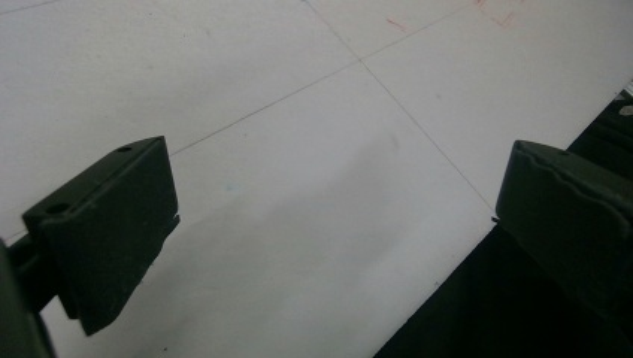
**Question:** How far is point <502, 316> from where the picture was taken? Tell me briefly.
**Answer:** About 13.4 centimetres.

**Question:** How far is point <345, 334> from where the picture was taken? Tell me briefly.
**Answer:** About 11.7 centimetres.

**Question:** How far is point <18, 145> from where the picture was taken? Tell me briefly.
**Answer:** About 11.5 centimetres.

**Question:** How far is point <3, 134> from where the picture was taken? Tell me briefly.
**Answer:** About 11.5 centimetres.

